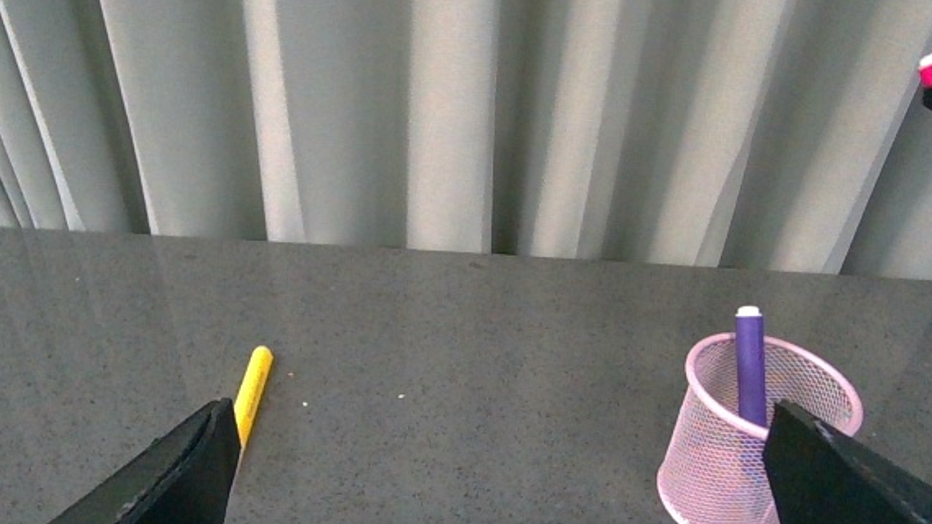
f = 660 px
How far must I push the gripper forward so the fingertips line up with the purple pen (inches)?

9.1 inches

How far must you still advance to be level with the yellow marker (inches)?

11.3 inches

Which way must you shift to be aligned with the purple pen: left or right?

Right

How far is the yellow marker laterally from where the fingertips are (inches)?

5.4 inches left

